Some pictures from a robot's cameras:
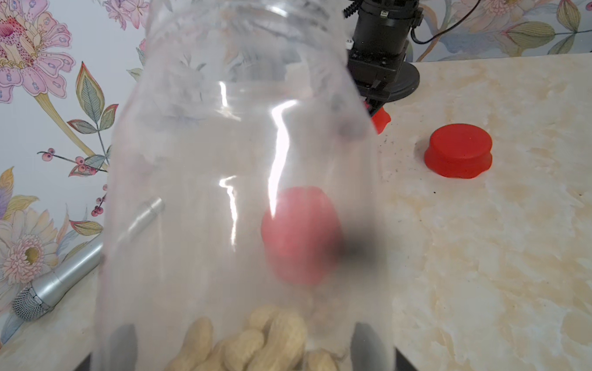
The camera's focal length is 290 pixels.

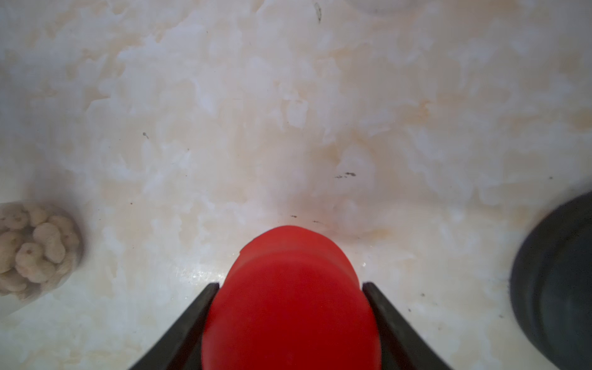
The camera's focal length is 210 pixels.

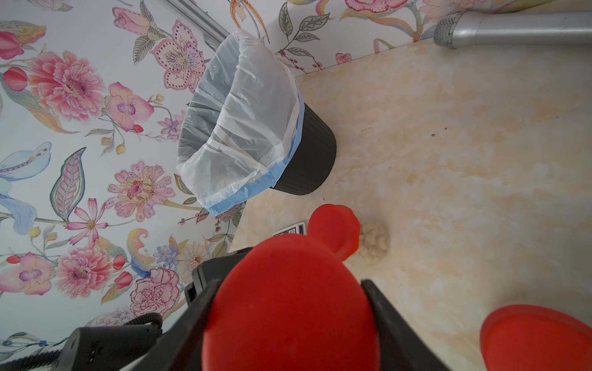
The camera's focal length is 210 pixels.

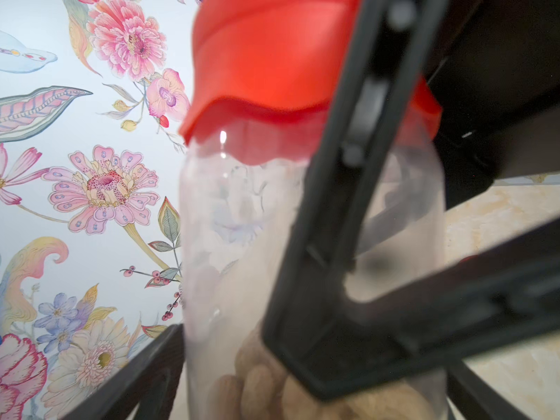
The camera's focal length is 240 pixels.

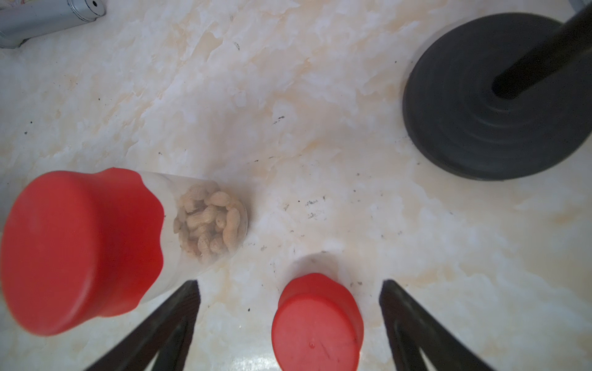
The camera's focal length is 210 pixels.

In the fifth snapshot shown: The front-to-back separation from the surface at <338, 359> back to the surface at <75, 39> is 0.17 m.
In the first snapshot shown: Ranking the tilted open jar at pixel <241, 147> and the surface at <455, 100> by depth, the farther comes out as the surface at <455, 100>.
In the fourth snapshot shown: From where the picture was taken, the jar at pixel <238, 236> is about 0.07 m away.
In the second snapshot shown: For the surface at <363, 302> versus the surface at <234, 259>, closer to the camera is the surface at <363, 302>.
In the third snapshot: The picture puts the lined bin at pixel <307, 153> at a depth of 0.40 m.
